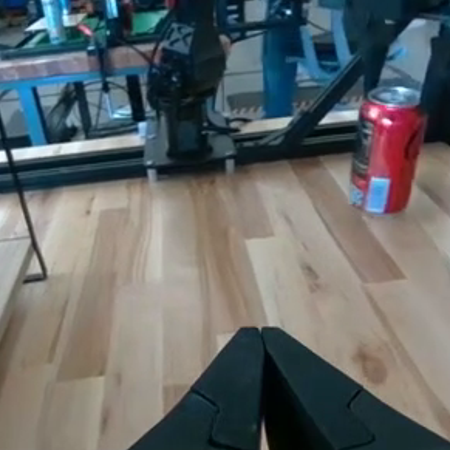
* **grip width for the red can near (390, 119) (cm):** 6.3
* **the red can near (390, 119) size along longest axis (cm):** 13.0
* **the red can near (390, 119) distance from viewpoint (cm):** 48.4
